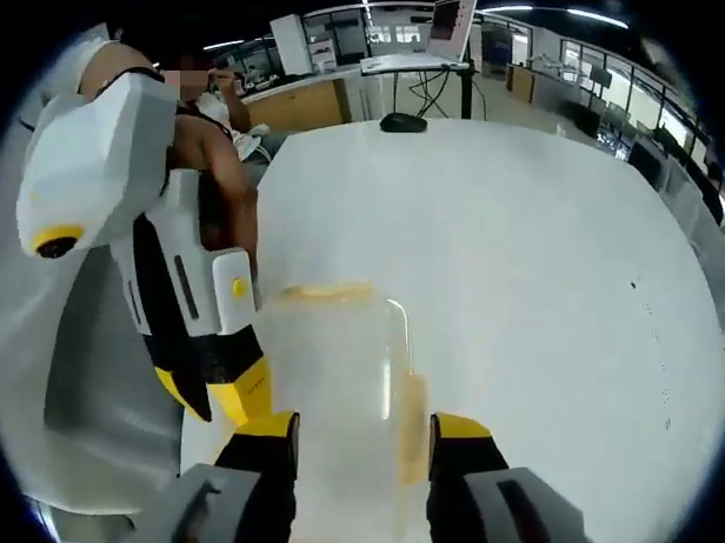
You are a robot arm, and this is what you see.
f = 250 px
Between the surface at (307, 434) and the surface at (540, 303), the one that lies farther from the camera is the surface at (540, 303).
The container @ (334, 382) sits 0.195 m from the camera.
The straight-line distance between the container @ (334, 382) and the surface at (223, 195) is 0.168 m.
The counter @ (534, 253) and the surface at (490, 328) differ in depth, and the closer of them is the surface at (490, 328).
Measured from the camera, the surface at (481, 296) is 0.223 m away.
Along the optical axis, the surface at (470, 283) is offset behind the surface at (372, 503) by 0.104 m.
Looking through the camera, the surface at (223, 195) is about 0.094 m away.
